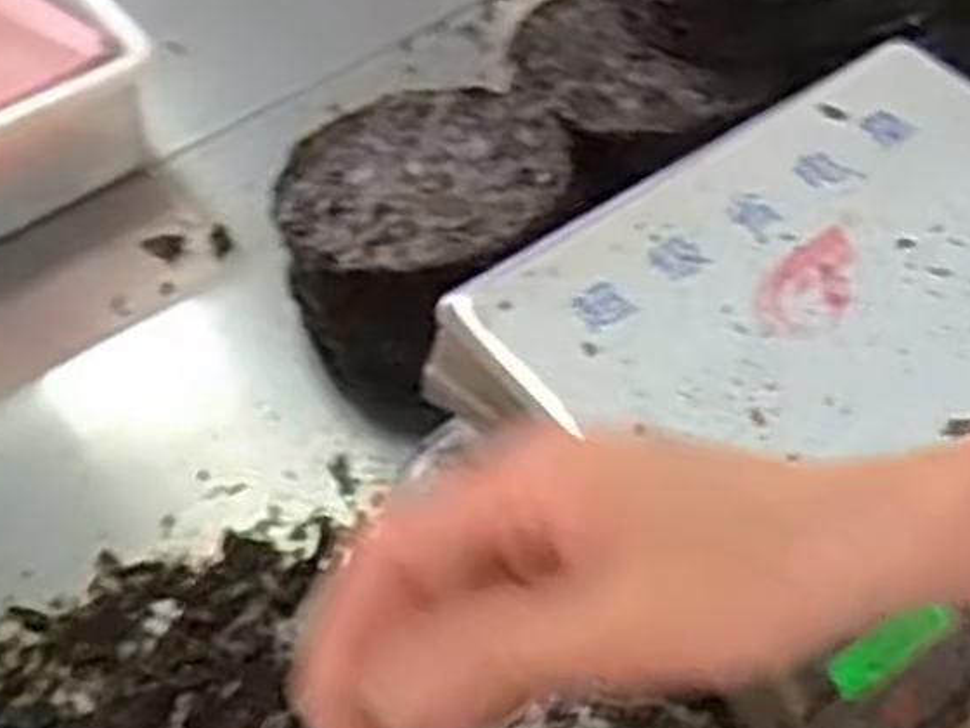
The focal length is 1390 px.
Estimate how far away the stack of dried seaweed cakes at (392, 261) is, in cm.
88.1
